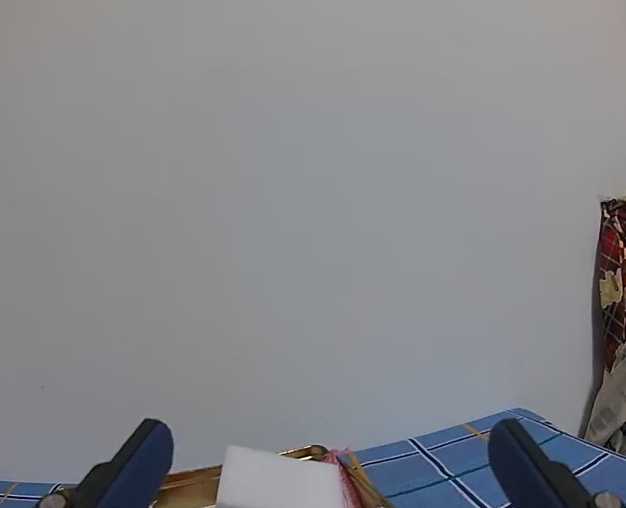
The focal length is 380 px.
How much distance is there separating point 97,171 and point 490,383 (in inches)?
22.23

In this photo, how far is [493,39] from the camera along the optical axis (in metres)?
0.49

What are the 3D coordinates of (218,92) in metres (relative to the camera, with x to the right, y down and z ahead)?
(-0.112, -0.195, 0.413)

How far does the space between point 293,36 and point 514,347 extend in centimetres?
50.3

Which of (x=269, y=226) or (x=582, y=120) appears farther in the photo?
(x=582, y=120)

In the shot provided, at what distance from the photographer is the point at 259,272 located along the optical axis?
41.2 cm

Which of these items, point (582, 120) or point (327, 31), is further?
point (582, 120)

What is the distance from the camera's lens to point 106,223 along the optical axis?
392 mm

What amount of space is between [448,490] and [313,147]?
1.270 ft

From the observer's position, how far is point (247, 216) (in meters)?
0.41

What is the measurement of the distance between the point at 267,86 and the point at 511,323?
434mm

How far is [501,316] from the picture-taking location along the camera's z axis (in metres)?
0.45

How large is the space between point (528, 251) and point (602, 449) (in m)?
0.29

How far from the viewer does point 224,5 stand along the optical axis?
0.42m

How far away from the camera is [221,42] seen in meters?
0.41

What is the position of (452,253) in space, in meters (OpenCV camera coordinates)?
(0.171, -0.004, 0.446)

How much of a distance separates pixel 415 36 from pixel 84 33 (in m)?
0.46

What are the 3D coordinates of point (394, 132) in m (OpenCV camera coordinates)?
(0.098, -0.152, 0.444)

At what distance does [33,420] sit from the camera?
358 millimetres

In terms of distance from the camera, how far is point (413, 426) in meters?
0.42
